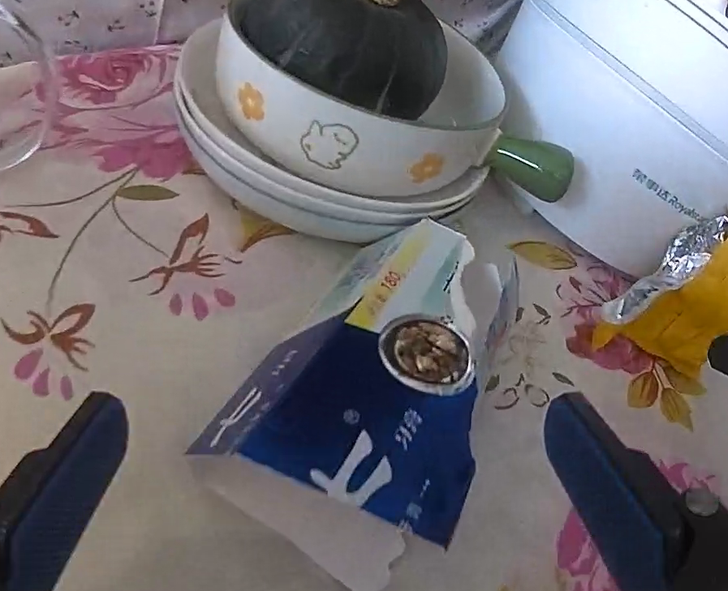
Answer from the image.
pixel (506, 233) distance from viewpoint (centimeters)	29.2
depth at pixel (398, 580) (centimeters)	15.4
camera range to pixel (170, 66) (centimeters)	27.3
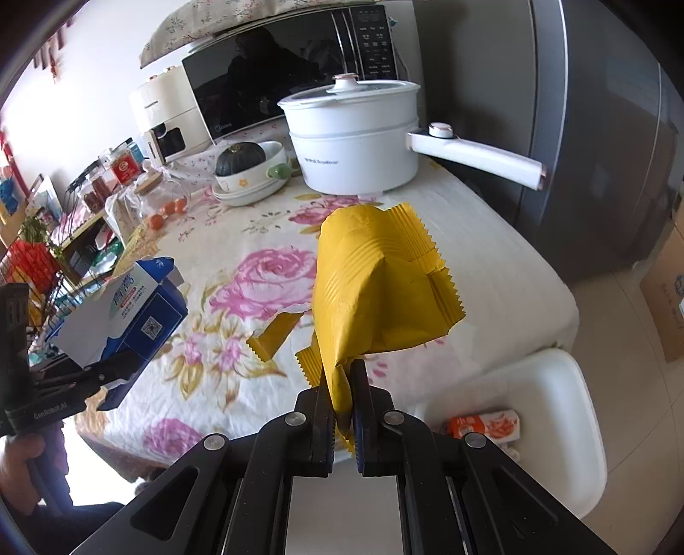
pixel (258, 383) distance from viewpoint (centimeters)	23.9
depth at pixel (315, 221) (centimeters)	38.9
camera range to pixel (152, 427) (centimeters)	22.0
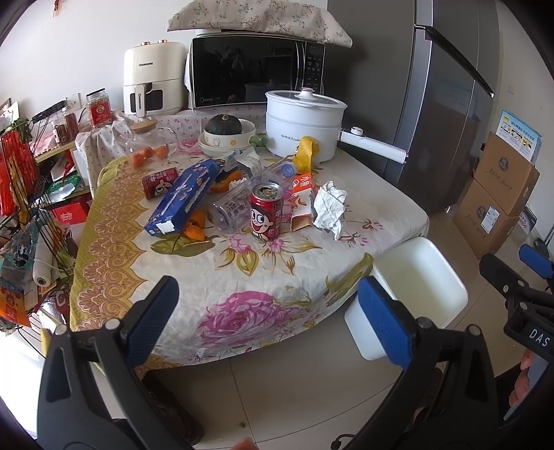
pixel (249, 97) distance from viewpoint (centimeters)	62.8
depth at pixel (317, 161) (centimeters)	55.9
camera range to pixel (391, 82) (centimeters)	51.2
